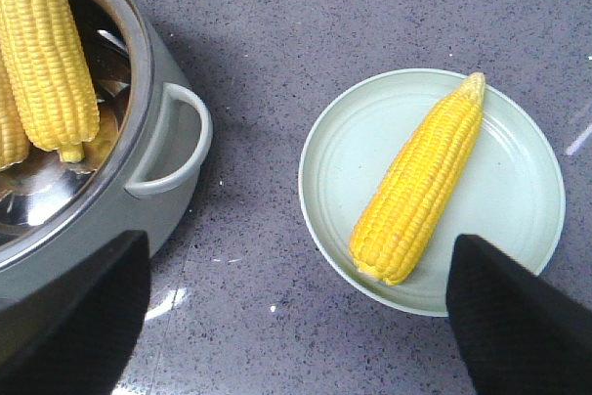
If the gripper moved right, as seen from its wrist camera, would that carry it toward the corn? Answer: yes
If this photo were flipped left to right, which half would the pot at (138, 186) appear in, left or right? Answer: right
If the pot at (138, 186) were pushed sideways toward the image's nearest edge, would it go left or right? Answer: left
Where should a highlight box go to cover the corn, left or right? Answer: right
